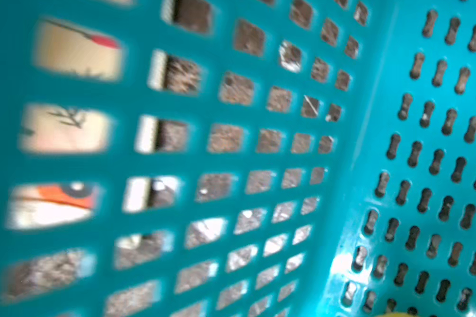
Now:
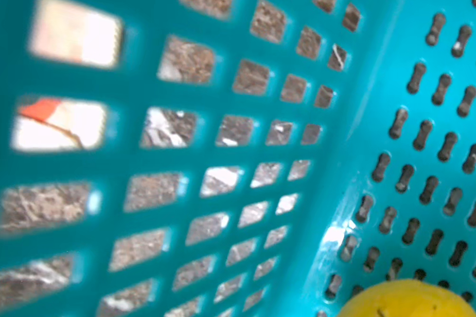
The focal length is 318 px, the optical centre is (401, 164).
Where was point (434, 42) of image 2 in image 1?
[406, 116]
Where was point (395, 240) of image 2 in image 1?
[389, 282]
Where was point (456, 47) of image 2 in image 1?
[424, 118]
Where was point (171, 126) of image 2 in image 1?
hidden
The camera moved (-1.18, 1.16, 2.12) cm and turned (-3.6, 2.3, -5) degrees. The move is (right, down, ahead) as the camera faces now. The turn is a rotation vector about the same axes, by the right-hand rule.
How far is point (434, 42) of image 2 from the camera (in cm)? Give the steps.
In image 1: (406, 116)
Lens distortion: small, but non-square pixels can throw off triangulation
Depth by eye ≈ 10.3 cm
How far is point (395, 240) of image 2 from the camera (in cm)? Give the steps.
In image 1: (389, 282)
Lens distortion: small, but non-square pixels can throw off triangulation
Depth by eye ≈ 11.2 cm
